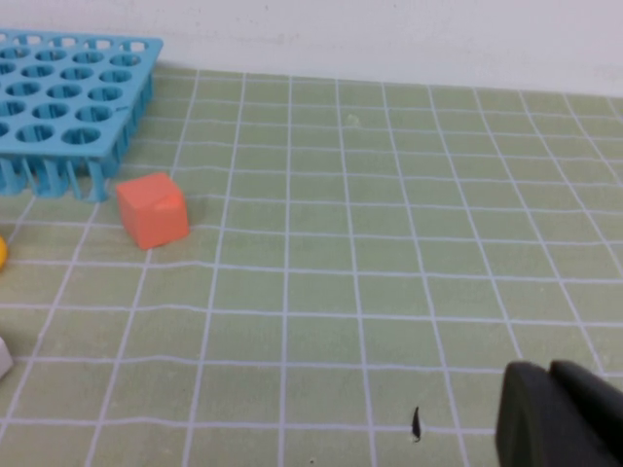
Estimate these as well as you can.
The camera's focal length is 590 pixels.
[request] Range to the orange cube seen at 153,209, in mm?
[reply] 385 mm.
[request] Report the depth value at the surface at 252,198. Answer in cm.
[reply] 45.3 cm.
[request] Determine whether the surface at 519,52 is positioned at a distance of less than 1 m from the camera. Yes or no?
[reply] Yes.
